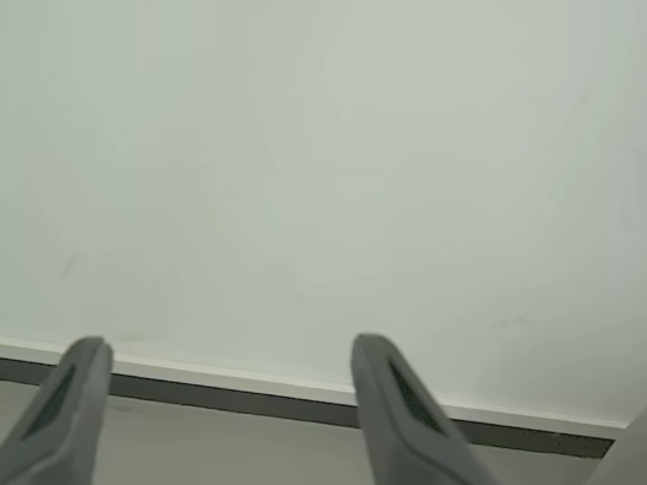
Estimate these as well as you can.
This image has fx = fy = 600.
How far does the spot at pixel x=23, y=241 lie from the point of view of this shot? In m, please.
0.671 meters.
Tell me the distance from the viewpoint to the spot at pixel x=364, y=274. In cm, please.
76.4 centimeters.
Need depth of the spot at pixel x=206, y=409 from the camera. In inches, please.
32.1 inches.
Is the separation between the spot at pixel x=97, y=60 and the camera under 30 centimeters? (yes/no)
No.
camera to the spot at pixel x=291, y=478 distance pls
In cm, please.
74.9 centimeters.
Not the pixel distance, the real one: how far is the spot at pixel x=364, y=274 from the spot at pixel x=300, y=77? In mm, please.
252 millimeters.
